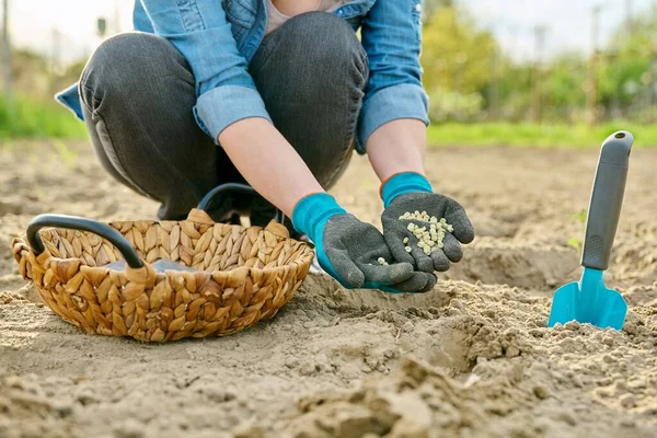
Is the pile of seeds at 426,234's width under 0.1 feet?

no

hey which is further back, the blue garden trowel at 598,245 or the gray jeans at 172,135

gray jeans

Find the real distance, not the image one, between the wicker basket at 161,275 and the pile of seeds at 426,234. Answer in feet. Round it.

1

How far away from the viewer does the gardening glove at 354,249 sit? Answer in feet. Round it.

4

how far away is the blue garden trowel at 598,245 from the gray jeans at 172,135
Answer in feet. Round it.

2

